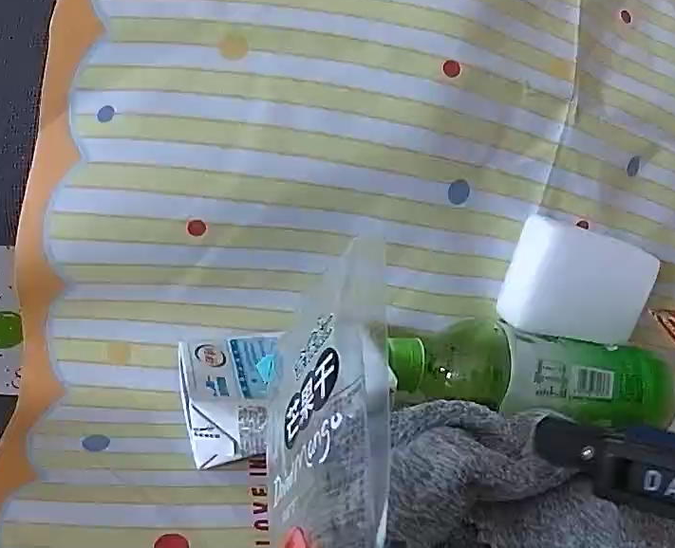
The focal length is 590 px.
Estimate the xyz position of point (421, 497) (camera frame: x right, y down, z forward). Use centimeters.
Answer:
(3.1, 8.0, 19.8)

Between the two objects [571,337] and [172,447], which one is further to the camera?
[571,337]

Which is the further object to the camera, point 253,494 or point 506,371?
point 506,371

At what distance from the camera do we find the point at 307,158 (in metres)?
0.290

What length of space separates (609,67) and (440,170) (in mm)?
140

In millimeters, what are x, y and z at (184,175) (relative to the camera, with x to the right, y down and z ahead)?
(-74, -51, 282)

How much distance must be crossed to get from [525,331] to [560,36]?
0.591 feet

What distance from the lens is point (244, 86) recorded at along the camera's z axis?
0.280 meters

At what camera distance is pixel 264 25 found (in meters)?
0.276

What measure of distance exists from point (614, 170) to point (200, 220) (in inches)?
9.85

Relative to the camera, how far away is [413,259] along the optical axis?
32.5 centimetres

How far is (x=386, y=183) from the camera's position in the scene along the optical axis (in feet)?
0.993

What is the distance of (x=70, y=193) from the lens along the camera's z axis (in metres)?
0.274

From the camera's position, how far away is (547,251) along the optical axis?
0.327 m

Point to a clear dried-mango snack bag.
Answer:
[333, 435]

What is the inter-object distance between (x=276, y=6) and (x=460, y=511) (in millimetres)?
250

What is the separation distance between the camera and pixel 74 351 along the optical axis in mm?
305

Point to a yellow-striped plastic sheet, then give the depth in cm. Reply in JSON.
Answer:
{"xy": [293, 75], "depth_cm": 28.1}
